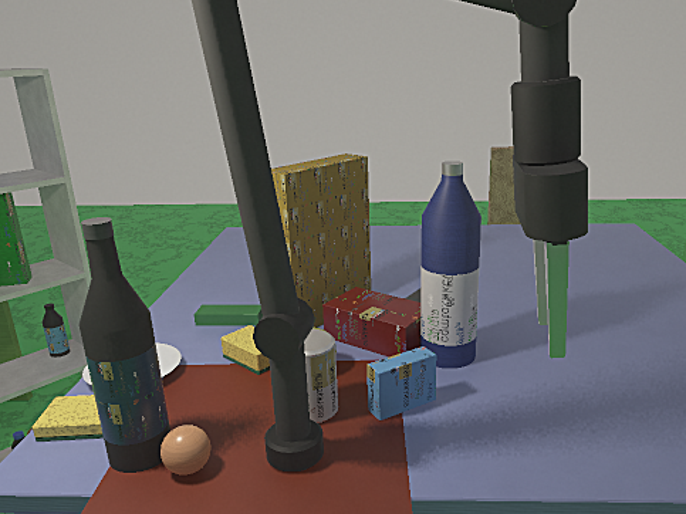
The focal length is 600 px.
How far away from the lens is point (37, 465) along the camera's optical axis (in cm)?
75.4

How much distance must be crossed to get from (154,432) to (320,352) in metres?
0.22

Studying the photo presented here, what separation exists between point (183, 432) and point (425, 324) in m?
0.39

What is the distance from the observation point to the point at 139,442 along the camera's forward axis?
71.8 cm

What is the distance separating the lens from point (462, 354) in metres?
0.92

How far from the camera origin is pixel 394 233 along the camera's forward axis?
1.61 m

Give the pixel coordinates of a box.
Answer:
(325,226)

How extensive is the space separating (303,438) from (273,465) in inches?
1.88

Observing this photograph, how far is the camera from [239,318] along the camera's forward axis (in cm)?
110.0

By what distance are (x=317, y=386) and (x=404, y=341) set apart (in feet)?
0.68

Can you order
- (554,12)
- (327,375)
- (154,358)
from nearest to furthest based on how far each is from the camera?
(554,12), (154,358), (327,375)

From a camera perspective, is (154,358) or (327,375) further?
(327,375)

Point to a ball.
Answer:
[185,449]

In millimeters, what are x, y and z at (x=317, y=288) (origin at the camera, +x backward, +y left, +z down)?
(-1063, 44, 58)

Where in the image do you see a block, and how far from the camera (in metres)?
(227, 315), 1.100 metres

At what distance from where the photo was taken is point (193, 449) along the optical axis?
2.285 ft

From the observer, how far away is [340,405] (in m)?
0.84

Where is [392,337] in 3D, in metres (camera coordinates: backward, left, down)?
(-0.950, -0.080, 0.128)

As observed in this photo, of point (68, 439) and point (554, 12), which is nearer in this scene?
point (554, 12)

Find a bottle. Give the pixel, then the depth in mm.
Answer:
[121,358], 681 mm

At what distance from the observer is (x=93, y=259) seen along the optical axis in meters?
0.67
